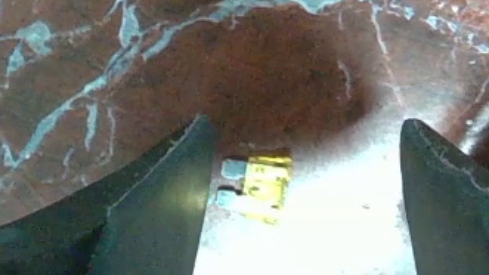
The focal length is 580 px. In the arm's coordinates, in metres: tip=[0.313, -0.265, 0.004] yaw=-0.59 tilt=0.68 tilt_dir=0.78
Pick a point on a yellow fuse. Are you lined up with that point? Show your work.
Yellow fuse: at (268, 176)
Spot straight below the gripper: (279, 114)
Error right in the image ≈ -0.004 m
Error up in the image ≈ -0.018 m
Image right, in the arm's axes = (cos(yaw), sin(yaw)) = (cos(-0.59), sin(-0.59)) = (0.831, -0.556)
Image up, in the arm's axes = (-sin(yaw), cos(yaw)) = (0.556, 0.831)
Move = error right × image right + error up × image up = -0.004 × (0.831, -0.556) + (-0.018) × (0.556, 0.831) = (-0.013, -0.013) m
New position = tip + move = (0.313, -0.265) + (-0.013, -0.013) = (0.300, -0.278) m
Distance to move = √((-0.013)² + (-0.013)²) = 0.018 m
Lined up (within 0.02 m)? 0.018 < 0.02, so yes
